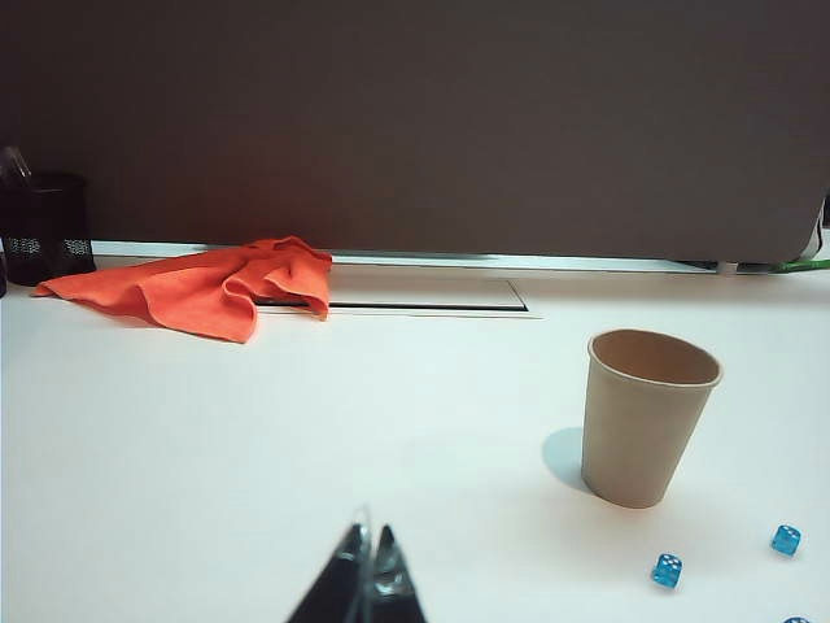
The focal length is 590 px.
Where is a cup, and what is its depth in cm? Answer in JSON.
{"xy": [641, 405], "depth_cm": 33.1}
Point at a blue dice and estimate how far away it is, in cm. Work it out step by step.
Pixel: (667, 570)
Endpoints: (661, 584), (674, 554)
Size in pixels = √((674 - 661)² + (584 - 554)²) = 33 px
Real size ≈ 1.7 cm
Depth = focal length · real size / size in pixels = 590 · 1.7 / 33 = 30.4 cm
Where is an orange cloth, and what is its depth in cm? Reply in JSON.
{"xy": [202, 292], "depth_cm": 58.3}
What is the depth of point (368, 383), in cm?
47.7
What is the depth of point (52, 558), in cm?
29.8
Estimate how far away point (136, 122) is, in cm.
62.3
